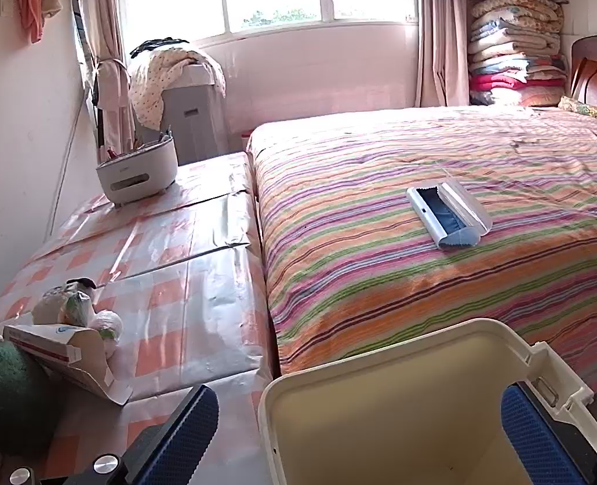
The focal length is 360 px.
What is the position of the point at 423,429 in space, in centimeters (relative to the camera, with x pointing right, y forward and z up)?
(11.7, 29.5, -17.9)

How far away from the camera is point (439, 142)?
2.777ft

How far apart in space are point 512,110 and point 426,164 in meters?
1.200

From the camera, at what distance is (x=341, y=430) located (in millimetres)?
271

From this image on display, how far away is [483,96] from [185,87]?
2.088 metres

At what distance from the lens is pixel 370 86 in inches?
104.84

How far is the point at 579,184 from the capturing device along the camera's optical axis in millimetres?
524

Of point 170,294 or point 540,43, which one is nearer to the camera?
point 170,294

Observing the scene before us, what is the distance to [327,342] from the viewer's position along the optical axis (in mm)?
329

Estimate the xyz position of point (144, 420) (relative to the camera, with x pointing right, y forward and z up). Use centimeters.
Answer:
(-13.4, 24.9, -13.9)

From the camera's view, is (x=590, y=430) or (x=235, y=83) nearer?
(x=590, y=430)

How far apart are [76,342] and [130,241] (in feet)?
1.261

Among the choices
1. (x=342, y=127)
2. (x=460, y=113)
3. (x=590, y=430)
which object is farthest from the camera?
(x=460, y=113)

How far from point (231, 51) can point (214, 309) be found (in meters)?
2.572

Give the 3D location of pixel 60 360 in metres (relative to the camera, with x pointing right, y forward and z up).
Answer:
(-0.207, 0.242, -0.088)

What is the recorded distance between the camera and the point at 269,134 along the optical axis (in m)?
1.311

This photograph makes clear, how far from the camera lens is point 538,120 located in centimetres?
118.9

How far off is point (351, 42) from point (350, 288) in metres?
2.713

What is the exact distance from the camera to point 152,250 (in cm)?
54.8

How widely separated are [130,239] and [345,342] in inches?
18.76

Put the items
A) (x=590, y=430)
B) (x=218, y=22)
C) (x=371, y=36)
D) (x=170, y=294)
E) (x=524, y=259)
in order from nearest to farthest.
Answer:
(x=590, y=430)
(x=524, y=259)
(x=170, y=294)
(x=218, y=22)
(x=371, y=36)

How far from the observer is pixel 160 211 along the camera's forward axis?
2.340ft
